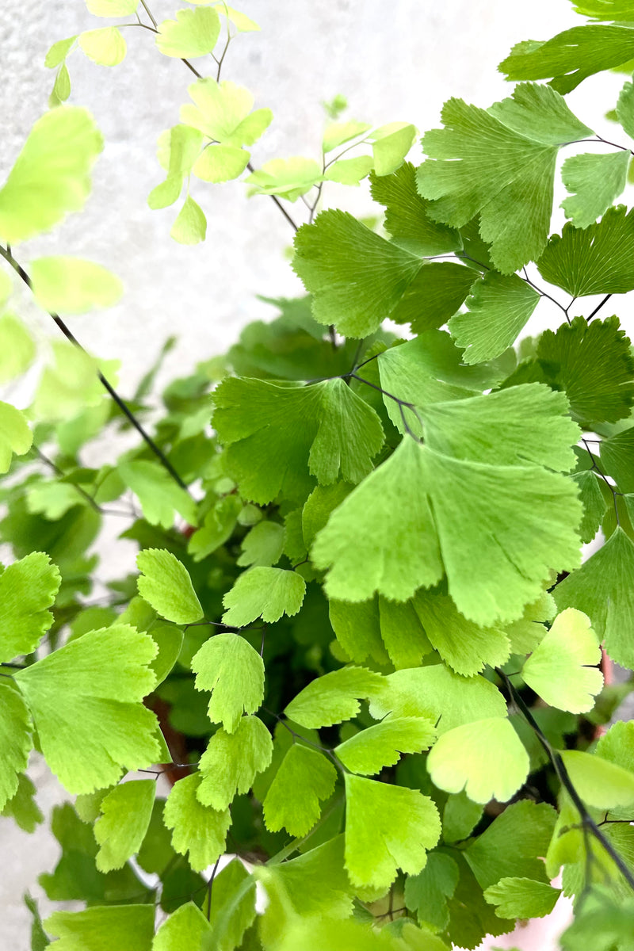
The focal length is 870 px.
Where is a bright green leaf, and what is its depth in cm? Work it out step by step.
Position in the image: (499, 169)
Opposite edges: (495, 266), (520, 85)
Size in pixels = sqrt((520 - 495)**2 + (266 - 85)**2) = 183 px
Actual size ~ 2.4 cm
Distance from the camera = focal length * actual size / size in pixels = 870 * 2.4 / 183 = 11.4 cm
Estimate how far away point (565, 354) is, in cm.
12.2
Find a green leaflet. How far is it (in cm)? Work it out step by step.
Position in the image: (467, 546)
Opposite edges: (315, 538), (574, 528)
Size in pixels = sqrt((574 - 315)**2 + (538 - 528)**2) = 259 px
Actual size ~ 2.9 cm
Distance from the camera = focal length * actual size / size in pixels = 870 * 2.9 / 259 = 9.7 cm
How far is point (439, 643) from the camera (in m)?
0.111
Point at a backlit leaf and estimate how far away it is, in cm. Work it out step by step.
Position in the image: (94, 705)
Opposite edges: (85, 791), (104, 628)
Size in pixels = sqrt((104 - 85)**2 + (791 - 628)**2) = 164 px
Actual size ~ 2.0 cm
Distance from the camera = focal length * actual size / size in pixels = 870 * 2.0 / 164 = 10.6 cm
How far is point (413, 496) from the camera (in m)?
0.099
